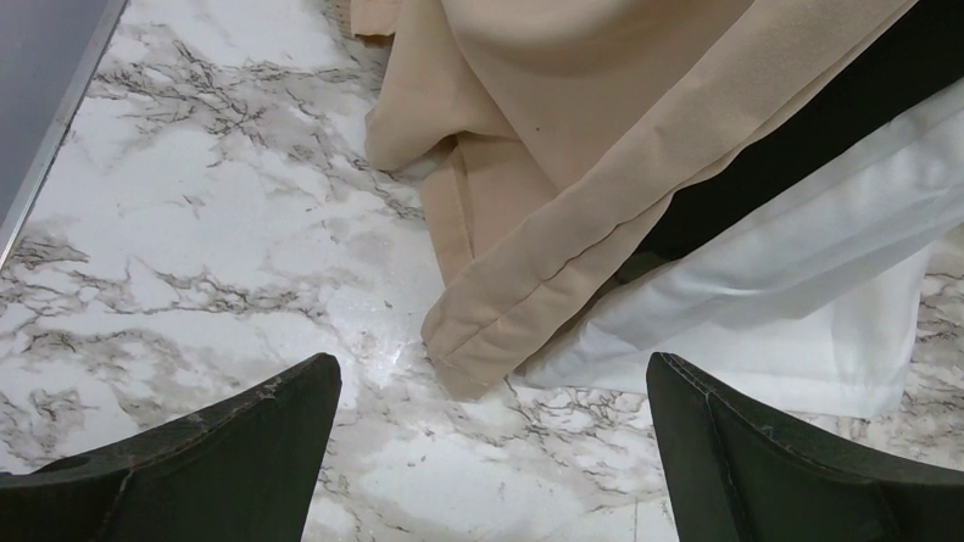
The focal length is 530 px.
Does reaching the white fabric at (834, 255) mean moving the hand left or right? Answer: To center on the white fabric at (834, 255), the arm must translate right.
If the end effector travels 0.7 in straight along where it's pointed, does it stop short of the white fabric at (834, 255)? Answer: yes
